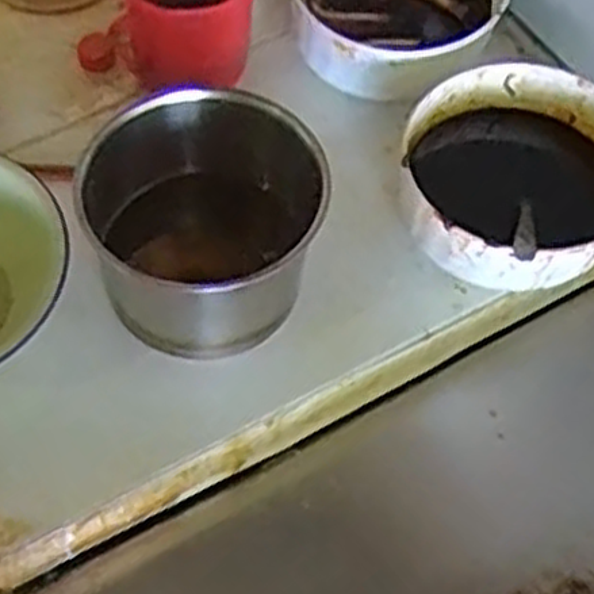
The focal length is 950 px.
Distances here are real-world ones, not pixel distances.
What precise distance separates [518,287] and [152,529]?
320mm

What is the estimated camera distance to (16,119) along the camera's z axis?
0.791 meters

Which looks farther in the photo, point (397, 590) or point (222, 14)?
point (222, 14)

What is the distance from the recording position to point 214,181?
69.8 cm

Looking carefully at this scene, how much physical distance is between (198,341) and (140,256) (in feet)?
0.373

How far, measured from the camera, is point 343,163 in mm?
779

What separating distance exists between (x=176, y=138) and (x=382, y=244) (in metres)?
0.178

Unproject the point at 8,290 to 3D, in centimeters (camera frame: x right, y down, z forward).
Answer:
(-22.6, -0.6, 72.7)

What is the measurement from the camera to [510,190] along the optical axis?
31.97 inches

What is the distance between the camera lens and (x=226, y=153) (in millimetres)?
684

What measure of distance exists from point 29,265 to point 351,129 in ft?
0.926

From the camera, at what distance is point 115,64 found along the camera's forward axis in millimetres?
821

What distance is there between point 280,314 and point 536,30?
370 millimetres

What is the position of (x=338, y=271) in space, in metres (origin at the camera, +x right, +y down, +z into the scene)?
(0.029, -0.017, 0.729)

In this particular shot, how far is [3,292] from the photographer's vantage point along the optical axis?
72.8 cm

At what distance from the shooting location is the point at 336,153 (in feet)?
2.572

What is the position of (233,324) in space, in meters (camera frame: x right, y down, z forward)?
(-0.045, 0.019, 0.650)

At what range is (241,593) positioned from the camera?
0.662m

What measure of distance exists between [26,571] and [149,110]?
1.082ft
